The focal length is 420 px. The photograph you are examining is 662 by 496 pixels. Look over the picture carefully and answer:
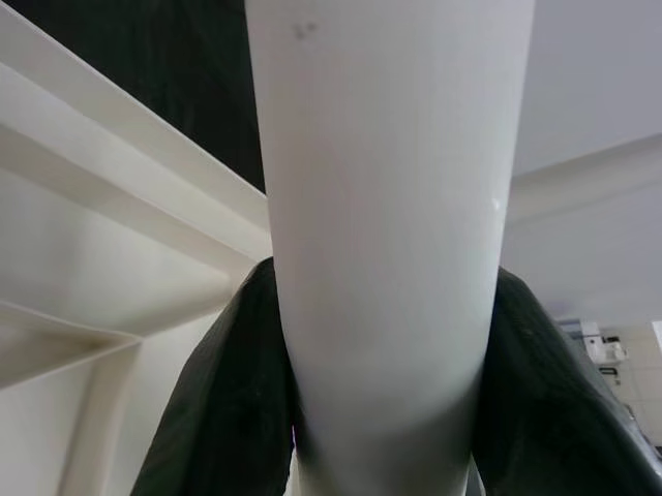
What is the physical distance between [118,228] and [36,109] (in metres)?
0.063

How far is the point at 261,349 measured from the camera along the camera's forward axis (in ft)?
0.202

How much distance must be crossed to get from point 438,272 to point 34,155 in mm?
197

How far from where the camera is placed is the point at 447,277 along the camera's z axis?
0.056 m

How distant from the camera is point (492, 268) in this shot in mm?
61

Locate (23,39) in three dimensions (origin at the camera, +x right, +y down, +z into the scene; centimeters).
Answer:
(-13.4, -8.9, 17.9)

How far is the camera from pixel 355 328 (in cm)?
5.7

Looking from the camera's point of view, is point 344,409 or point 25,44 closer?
point 344,409

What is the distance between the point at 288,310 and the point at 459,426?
3.2 cm

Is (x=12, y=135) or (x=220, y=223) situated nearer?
(x=12, y=135)

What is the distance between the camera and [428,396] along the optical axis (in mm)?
60

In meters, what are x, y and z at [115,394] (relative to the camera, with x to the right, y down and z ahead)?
(-0.097, 0.065, 0.183)

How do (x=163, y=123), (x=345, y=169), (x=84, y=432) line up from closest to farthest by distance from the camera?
1. (x=345, y=169)
2. (x=84, y=432)
3. (x=163, y=123)

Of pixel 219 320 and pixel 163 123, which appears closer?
pixel 219 320

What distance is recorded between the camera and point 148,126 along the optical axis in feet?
0.741

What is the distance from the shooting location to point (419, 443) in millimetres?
63

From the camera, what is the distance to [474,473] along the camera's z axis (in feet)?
0.232

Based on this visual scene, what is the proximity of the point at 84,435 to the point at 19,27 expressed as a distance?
17.4cm

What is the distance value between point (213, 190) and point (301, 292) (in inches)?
8.56

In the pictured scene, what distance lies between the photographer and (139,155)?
226mm

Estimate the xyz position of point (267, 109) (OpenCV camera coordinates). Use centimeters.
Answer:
(-0.9, -1.9, 5.8)

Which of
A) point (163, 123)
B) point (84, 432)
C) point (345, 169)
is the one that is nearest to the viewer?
point (345, 169)

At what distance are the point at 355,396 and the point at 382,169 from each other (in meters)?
0.032
